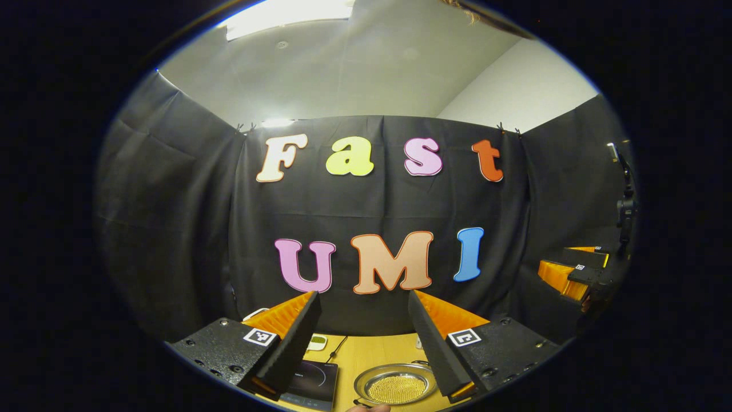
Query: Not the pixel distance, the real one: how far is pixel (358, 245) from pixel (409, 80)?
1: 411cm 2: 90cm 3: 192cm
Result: 3
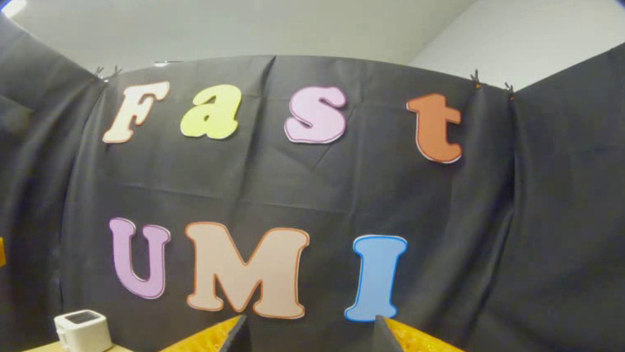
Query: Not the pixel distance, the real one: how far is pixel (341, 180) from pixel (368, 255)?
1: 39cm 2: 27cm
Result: 2
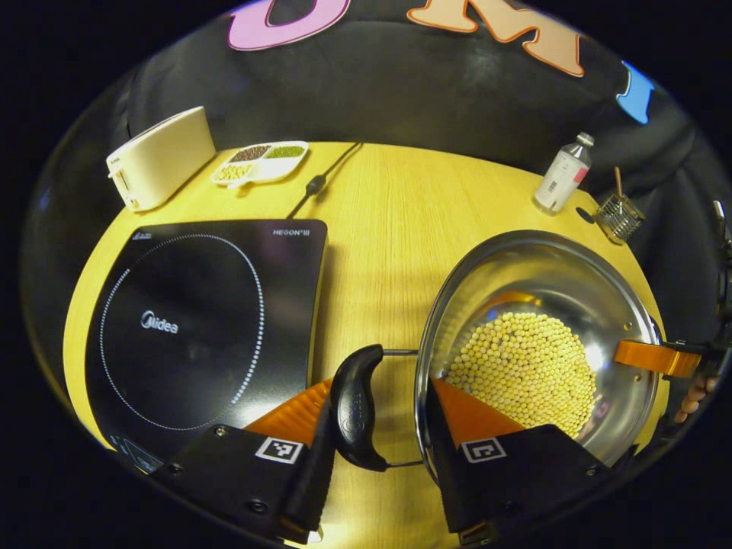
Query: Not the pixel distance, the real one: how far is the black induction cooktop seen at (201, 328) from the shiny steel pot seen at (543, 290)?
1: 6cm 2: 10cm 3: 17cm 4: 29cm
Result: 4
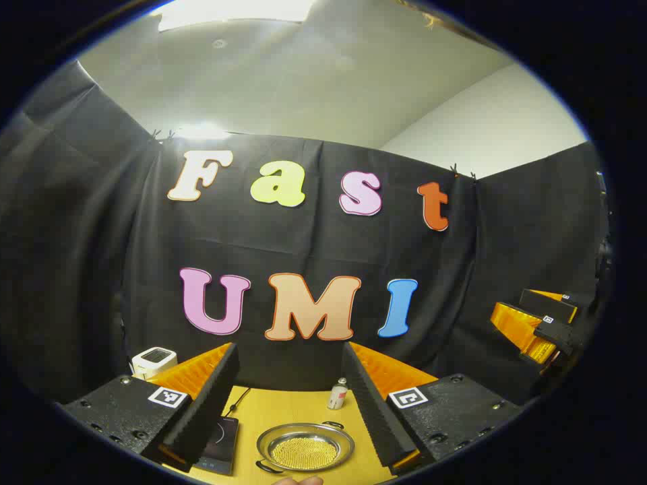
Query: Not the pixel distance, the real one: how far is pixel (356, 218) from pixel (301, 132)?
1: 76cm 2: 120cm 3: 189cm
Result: 3
